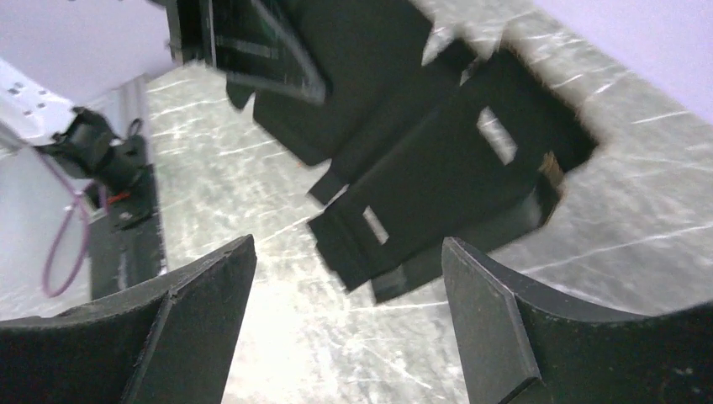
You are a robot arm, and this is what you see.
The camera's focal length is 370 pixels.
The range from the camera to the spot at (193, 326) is 0.09m.
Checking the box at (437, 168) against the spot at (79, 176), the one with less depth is the box at (437, 168).
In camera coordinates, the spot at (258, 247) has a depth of 0.50m.
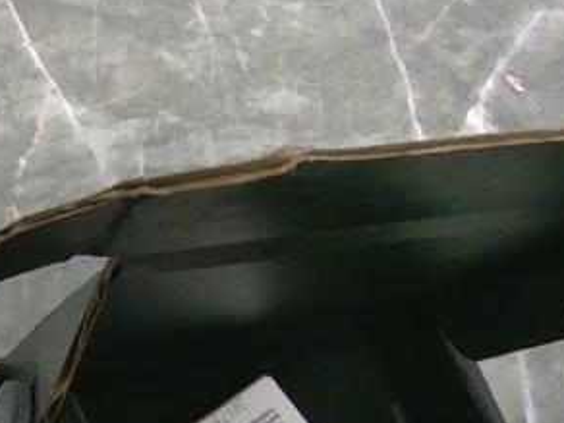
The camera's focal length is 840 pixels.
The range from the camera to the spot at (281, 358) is 0.22m.
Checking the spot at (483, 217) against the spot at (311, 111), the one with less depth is the spot at (483, 217).
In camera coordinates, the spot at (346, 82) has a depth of 0.31m.
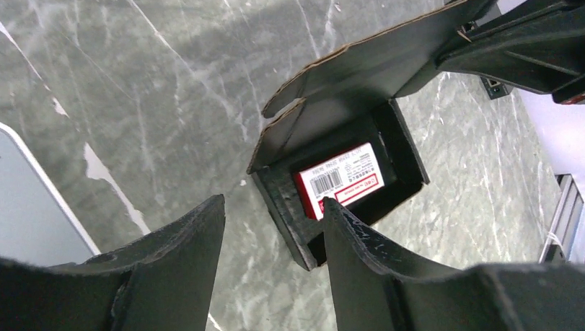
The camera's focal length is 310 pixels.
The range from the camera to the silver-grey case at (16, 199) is 0.14m.
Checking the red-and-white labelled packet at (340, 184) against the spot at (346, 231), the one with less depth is the spot at (346, 231).
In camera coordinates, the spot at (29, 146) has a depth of 0.16m.
